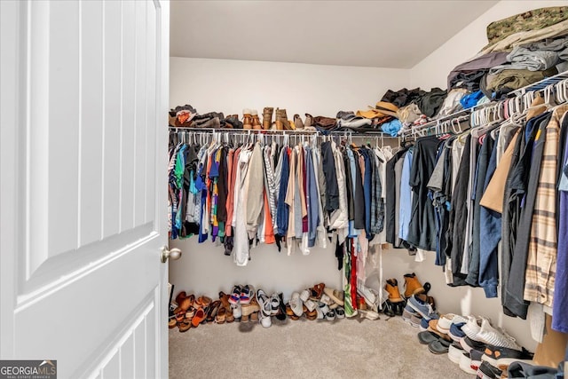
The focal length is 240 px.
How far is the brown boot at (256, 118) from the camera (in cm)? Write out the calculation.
Edge pixels: (255, 109), (256, 129)
Real size ≈ 18.5 cm
Size in pixels = sqrt((256 - 255)^2 + (129 - 109)^2) = 20 px
Distance from the camera = focal length * real size / size in pixels = 240 * 18.5 / 20 = 222.0 cm
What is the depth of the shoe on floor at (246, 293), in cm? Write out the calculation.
Edge pixels: (247, 284), (247, 303)
Real size ≈ 18.9 cm
Size in pixels = 303 - 284 = 19 px
Distance from the camera = focal length * real size / size in pixels = 240 * 18.9 / 19 = 238.7 cm
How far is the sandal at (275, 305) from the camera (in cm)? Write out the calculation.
Edge pixels: (274, 293), (276, 315)
Real size ≈ 20.6 cm
Size in pixels = sqrt((276 - 274)^2 + (315 - 293)^2) = 22 px
Distance from the camera = focal length * real size / size in pixels = 240 * 20.6 / 22 = 224.7 cm
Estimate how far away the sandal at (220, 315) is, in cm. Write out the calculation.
Edge pixels: (222, 307), (219, 323)
Real size ≈ 15.8 cm
Size in pixels = sqrt((222 - 219)^2 + (323 - 307)^2) = 16 px
Distance from the camera = focal length * real size / size in pixels = 240 * 15.8 / 16 = 237.0 cm
